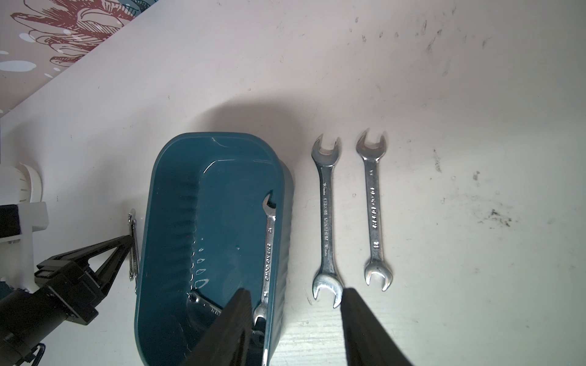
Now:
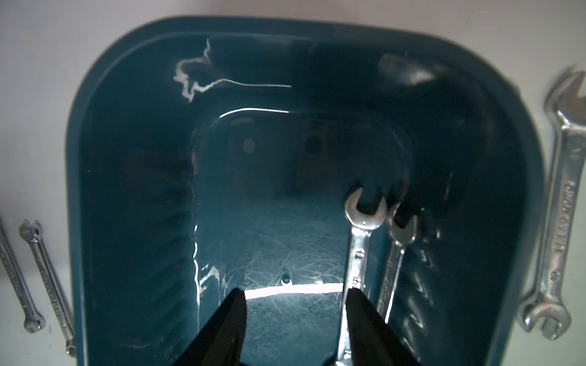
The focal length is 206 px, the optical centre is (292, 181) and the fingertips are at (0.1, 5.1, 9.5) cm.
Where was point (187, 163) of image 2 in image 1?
[196, 184]
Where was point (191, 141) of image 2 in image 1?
[198, 175]
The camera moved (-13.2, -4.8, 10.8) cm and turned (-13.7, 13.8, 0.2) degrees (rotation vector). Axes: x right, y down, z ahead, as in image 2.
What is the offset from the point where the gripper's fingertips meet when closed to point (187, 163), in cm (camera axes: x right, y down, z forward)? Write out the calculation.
In image 1: (196, 184)
Lens distortion: small
With the camera's turn undone = (196, 184) rotated by (13.7, -13.8, -0.2) degrees = (122, 130)
Parallax in x = 122 - 187 = -65 px
Pixels from centre = 122 - 292 = -170 px
Depth = (focal length × move right - pixels from centre × move ahead) / parallax = (206 × (-13.2) - (-170) × 10.8) / (-65) = (-2719.2 - (-1836)) / (-65) = -883.2 / (-65) = 13.6 cm
Right of the camera = (x - centre x) × depth / focal length = (187 - 292) × 13.6 / 206 = -6.9 cm
Down from the camera = (y - centre y) × depth / focal length = (163 - 181) × 13.6 / 206 = -1.2 cm
Offset = (right, down, depth) - fingertips = (-6.9, -1.2, 13.6) - (0.1, 5.1, 9.5) = (-7.0, -6.3, 4.1) cm
Would the fingertips close on that exact spot? no
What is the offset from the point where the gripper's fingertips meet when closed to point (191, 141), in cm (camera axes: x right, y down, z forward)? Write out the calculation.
In image 1: (198, 175)
Lens distortion: small
With the camera's turn undone = (198, 175) rotated by (13.7, -13.8, -0.2) degrees = (123, 119)
Parallax in x = 123 - 191 = -68 px
Pixels from centre = 123 - 292 = -169 px
Depth = (focal length × move right - pixels from centre × move ahead) / parallax = (206 × (-13.2) - (-169) × 10.8) / (-68) = (-2719.2 - (-1825.2)) / (-68) = -894 / (-68) = 13.1 cm
Right of the camera = (x - centre x) × depth / focal length = (191 - 292) × 13.1 / 206 = -6.4 cm
Down from the camera = (y - centre y) × depth / focal length = (141 - 181) × 13.1 / 206 = -2.5 cm
Offset = (right, down, depth) - fingertips = (-6.4, -2.5, 13.1) - (0.1, 5.1, 9.5) = (-6.5, -7.6, 3.6) cm
Would the fingertips close on that exact spot? no
